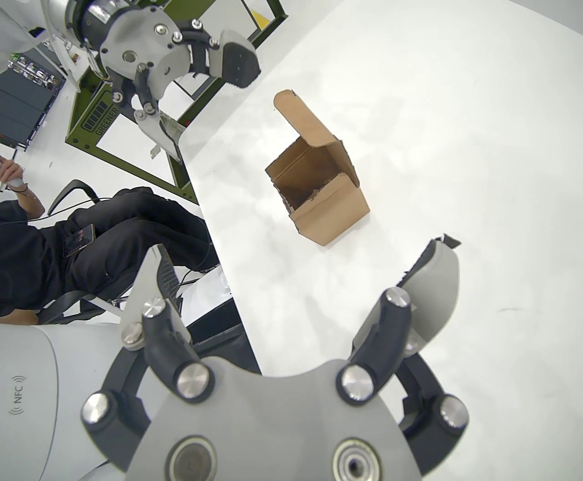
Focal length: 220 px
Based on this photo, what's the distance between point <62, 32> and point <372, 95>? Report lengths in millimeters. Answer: As the crow flies, point <62, 32> to point <372, 95> is 370 mm.
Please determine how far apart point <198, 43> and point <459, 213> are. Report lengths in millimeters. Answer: The actual distance between point <198, 43> and point <459, 213> is close to 327 mm.
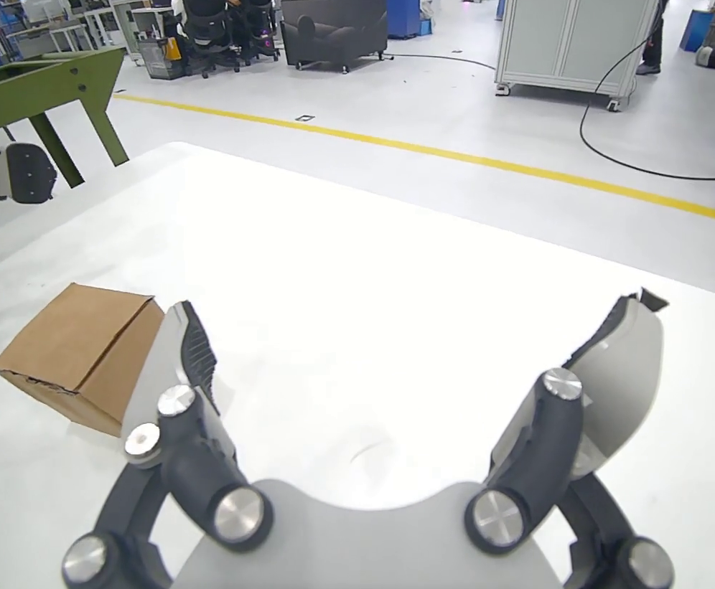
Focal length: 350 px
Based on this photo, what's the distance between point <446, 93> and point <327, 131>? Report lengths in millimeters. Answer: As the crow flies, point <446, 93> to point <327, 131> is 1184 mm.
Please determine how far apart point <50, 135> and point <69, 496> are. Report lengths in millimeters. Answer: The actual distance between point <50, 135> and point <69, 496> is close to 906 mm.
